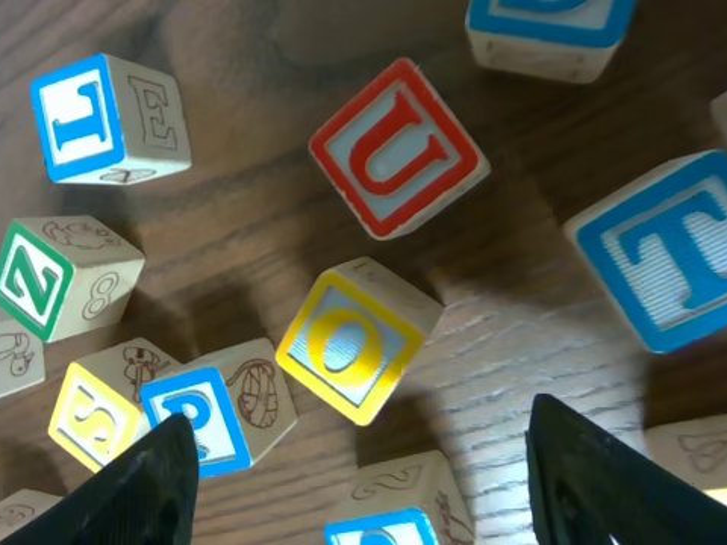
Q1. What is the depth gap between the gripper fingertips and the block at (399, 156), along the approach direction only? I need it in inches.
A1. 1.5

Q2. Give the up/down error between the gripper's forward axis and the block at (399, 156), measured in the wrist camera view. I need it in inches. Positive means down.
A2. -1.9

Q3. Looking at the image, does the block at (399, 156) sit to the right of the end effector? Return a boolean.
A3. True

